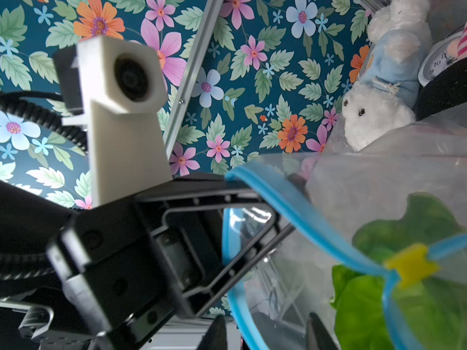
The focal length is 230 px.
- the white alarm clock depth (from camera) (millimeters): 343
- the white alarm clock L-R distance from jaws (millimeters; use signs: + is right): 268
- up-down alignment to the white alarm clock, tool frame (millimeters; count down as positive): -107
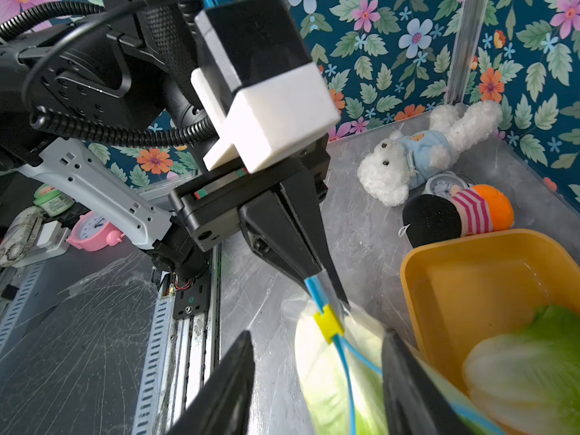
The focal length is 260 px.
- the cabbage at (560,377) depth (from camera) (millimeters): 298
- the cabbage at (560,377) L-R distance from jaws (millimeters; positive means right): 282
- up-down alignment to the cabbage at (560,377), tool frame (millimeters; count down as positive): 220
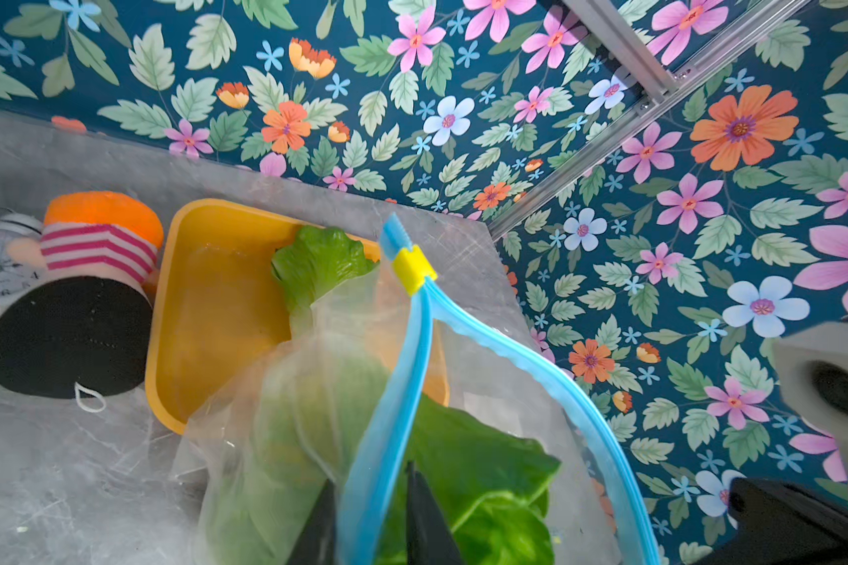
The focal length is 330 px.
- the striped plush doll at (69,339) depth (from camera) (millimeters): 251
- the yellow tray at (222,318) L-R distance from jaws (millimeters; count right as positive): -191
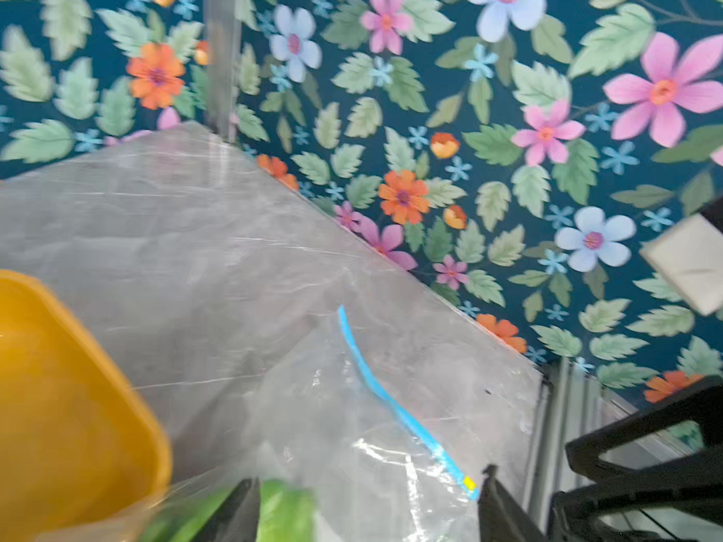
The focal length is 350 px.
- the blue strip depth (from camera) (millimeters): 421
- the blue strip L-R distance from jaws (millimeters; count right as positive): -3
